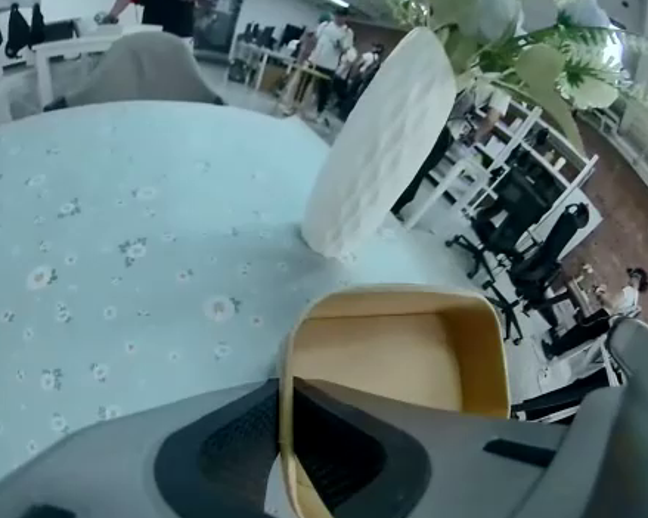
Need the farther of the spot at pixel [130, 160] and the vase at [380, 166] from the camera. Reply in plain English. Of the spot at pixel [130, 160] and the vase at [380, 166], the camera is farther from the spot at pixel [130, 160].
What's the distance between the vase at [380, 166] and the spot at pixel [242, 115]? Reply in plain English. Straight-line distance, the vase at [380, 166] to the spot at pixel [242, 115]: 0.372 meters.
Which has the lower depth value, the spot at pixel [266, 74] or the spot at pixel [242, 115]? Reply in plain English. Of the spot at pixel [266, 74] and the spot at pixel [242, 115], the one in front from the camera's view is the spot at pixel [242, 115].
how far apart the spot at pixel [130, 160] and the spot at pixel [228, 363]
Reply in plain English. The spot at pixel [228, 363] lies at a distance from the spot at pixel [130, 160] of about 0.258 meters.
